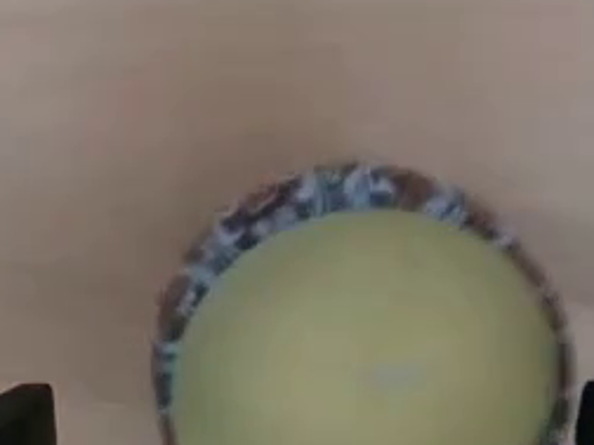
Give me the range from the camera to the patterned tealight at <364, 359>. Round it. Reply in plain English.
Roughly 11 centimetres.
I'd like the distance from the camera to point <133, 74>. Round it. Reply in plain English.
Somewhere near 13 centimetres.
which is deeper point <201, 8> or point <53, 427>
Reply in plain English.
That would be point <201, 8>.
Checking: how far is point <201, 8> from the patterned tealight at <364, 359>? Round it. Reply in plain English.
My estimate is 7 centimetres.
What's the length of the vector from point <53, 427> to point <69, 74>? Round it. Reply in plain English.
That's roughly 6 centimetres.
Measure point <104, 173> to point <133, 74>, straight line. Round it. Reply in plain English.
It comes to 2 centimetres.
